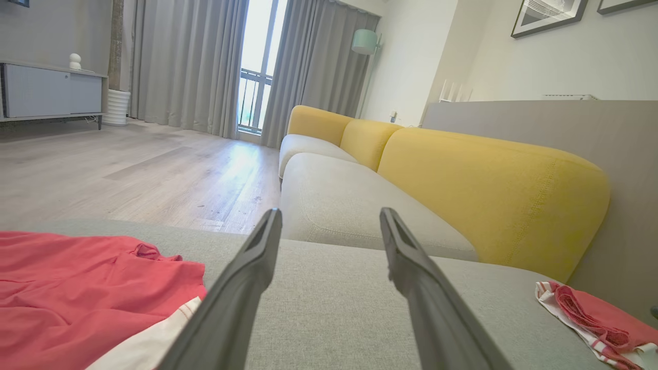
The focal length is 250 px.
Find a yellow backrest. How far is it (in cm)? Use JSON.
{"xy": [517, 193], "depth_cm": 72.4}
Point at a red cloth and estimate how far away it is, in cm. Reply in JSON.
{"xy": [90, 288], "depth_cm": 21.3}
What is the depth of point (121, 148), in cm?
188.0
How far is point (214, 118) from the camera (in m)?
3.361
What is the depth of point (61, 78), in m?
1.695
